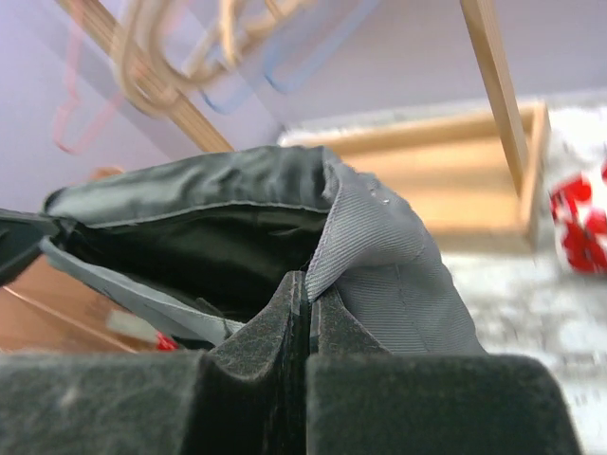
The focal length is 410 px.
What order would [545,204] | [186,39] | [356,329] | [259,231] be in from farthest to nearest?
[186,39] → [545,204] → [259,231] → [356,329]

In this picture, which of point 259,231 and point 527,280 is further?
point 527,280

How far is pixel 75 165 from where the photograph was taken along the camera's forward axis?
2.470 feet

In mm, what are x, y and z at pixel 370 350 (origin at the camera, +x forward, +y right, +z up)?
(79, 13, -24)

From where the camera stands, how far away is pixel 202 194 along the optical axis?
24.4 cm

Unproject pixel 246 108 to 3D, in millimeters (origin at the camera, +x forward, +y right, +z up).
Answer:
(1034, -141, 296)

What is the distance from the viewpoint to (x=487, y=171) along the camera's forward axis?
623 mm

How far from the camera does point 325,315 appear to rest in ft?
0.33

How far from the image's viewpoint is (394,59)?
0.75m

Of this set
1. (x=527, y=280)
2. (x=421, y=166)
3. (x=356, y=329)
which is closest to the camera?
(x=356, y=329)

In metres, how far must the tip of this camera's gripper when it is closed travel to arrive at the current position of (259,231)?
0.09

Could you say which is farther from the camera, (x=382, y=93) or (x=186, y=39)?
(x=186, y=39)

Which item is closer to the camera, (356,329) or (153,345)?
(356,329)

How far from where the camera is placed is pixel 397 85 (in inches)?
31.37

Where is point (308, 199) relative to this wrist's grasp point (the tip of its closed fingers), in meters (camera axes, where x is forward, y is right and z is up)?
(0.058, -0.001, 0.034)

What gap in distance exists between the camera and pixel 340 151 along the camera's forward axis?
83.0 centimetres

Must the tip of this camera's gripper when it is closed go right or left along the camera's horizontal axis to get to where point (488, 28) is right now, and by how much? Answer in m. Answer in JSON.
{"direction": "right", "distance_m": 0.184}

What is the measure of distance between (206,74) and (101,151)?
47.8cm

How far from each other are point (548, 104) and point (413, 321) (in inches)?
25.89

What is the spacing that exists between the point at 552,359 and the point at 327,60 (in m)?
0.66

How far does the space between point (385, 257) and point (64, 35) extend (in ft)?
2.64

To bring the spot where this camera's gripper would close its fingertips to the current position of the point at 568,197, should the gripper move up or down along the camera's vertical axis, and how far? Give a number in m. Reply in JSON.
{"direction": "up", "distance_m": 0.051}

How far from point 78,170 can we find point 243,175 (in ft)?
2.11

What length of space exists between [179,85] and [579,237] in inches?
16.99

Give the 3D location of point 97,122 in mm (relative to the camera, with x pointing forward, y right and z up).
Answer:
(772, -376, 192)

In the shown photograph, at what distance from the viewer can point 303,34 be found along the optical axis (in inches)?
30.93

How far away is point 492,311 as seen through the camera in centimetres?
49.7
